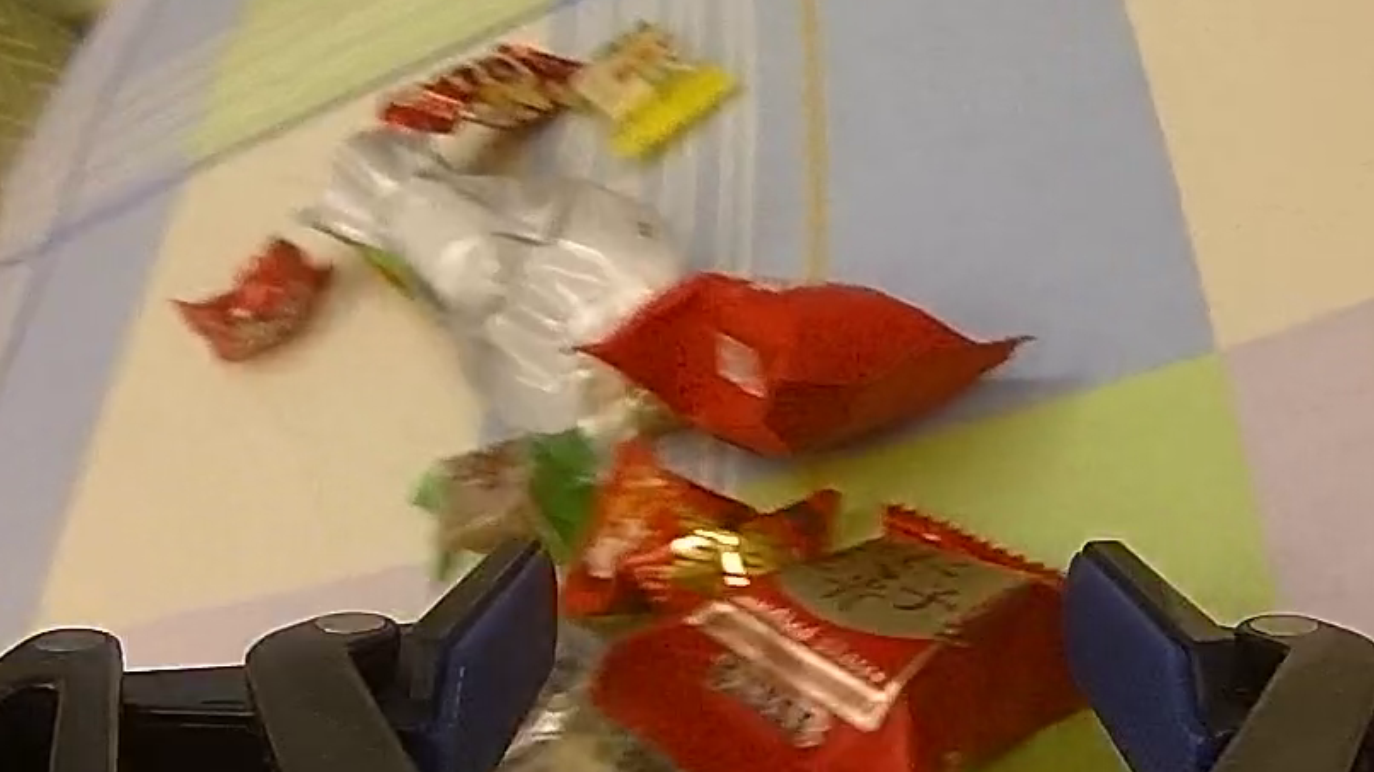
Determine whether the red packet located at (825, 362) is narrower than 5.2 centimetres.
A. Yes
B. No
A. Yes
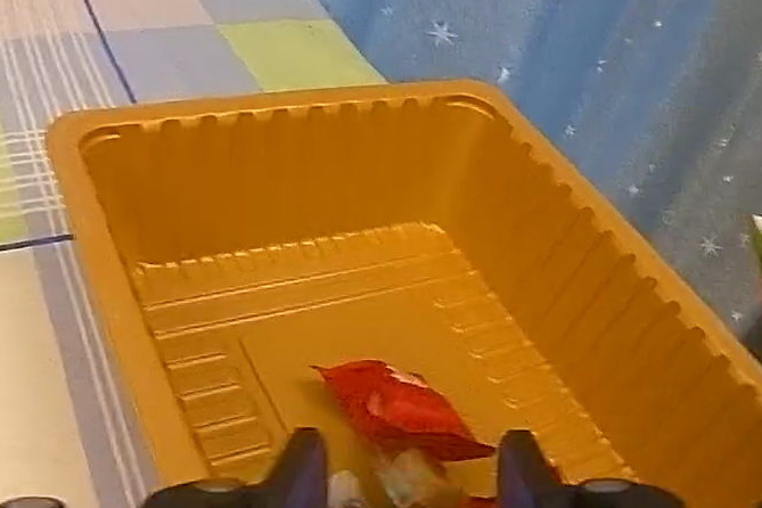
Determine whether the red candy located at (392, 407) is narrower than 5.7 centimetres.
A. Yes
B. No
A. Yes
